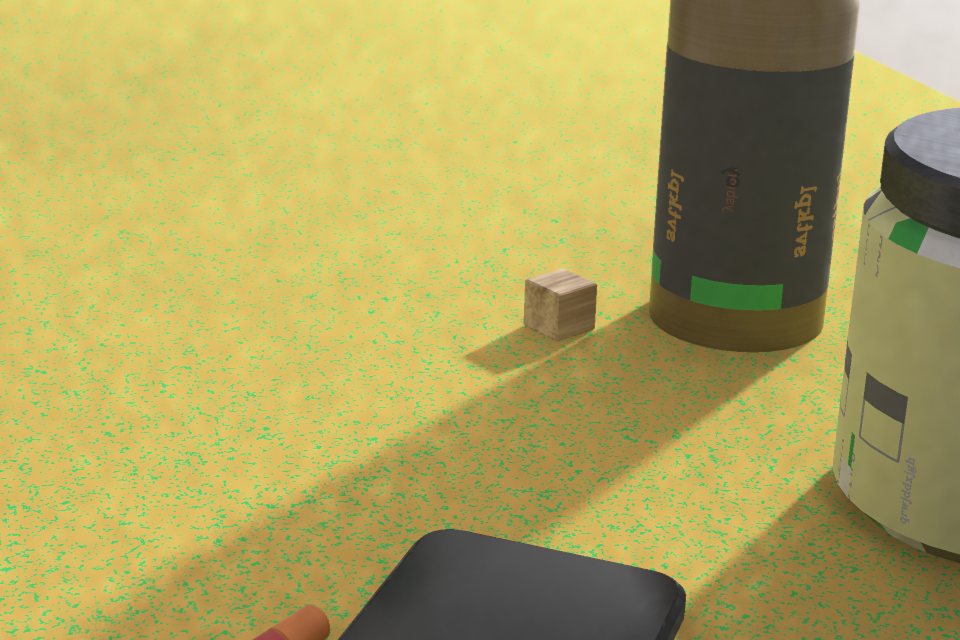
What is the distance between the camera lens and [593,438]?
1.642 feet

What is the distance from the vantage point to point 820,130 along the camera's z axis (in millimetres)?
534

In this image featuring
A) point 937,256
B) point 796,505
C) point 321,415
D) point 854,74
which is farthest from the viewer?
point 854,74

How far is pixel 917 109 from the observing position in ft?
2.702

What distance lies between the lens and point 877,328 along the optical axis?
0.435 metres

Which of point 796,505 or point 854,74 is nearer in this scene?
point 796,505

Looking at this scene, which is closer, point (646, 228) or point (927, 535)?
point (927, 535)

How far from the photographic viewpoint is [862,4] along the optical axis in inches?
108.44

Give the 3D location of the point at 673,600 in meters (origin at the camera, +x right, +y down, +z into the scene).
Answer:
(0.046, 0.067, 0.407)

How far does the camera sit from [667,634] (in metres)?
0.396

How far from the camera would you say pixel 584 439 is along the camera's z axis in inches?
19.68

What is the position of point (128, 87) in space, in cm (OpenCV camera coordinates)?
(-17.0, -11.2, 82.7)

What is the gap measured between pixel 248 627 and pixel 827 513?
16.1 centimetres

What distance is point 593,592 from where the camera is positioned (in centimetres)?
40.9

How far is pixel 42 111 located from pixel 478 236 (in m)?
0.251

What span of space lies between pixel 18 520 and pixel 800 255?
256mm

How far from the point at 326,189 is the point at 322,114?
0.106 metres

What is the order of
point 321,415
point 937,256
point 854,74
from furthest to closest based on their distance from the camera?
1. point 854,74
2. point 321,415
3. point 937,256

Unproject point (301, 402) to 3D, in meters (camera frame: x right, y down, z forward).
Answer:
(-0.054, 0.025, 0.518)

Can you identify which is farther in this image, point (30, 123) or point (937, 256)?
point (30, 123)

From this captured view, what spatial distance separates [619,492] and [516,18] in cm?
54.9

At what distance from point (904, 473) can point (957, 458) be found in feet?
0.053

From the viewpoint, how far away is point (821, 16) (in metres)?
0.518
